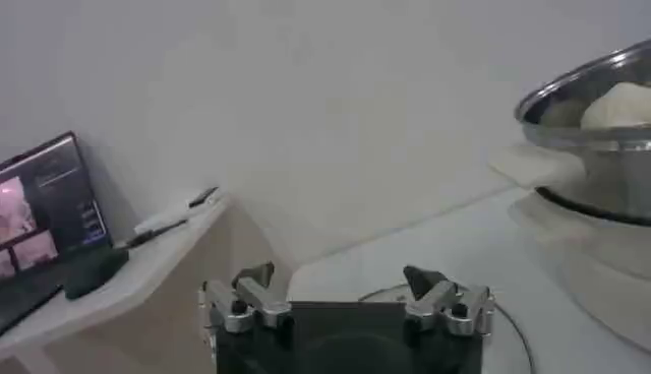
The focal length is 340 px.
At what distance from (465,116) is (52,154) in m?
0.831

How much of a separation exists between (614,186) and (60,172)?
0.874 metres

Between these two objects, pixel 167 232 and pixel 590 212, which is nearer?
pixel 590 212

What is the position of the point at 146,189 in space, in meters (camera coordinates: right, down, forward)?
(-0.382, 0.005, 0.724)

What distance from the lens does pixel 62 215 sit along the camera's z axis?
0.689 meters

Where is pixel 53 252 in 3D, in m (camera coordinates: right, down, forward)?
(-0.562, 0.136, 0.693)

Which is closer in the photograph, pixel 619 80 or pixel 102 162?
pixel 619 80

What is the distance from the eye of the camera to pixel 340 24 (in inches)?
23.48

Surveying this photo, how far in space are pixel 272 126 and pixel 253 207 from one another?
18.0 cm

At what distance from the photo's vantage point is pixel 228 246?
0.753 meters

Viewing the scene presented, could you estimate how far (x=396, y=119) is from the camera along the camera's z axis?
641 millimetres

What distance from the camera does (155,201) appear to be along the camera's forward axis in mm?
731

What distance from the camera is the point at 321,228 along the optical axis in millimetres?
724

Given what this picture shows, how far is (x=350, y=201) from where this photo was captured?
700 mm

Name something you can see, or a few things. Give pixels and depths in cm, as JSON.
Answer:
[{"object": "steamer", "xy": [599, 112], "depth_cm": 34.8}, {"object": "laptop", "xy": [41, 204], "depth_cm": 69.4}]

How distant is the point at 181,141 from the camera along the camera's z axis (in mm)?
687

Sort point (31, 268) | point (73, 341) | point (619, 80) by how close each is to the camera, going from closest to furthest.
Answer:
point (619, 80) < point (31, 268) < point (73, 341)

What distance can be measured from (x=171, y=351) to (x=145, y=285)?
1.864 feet
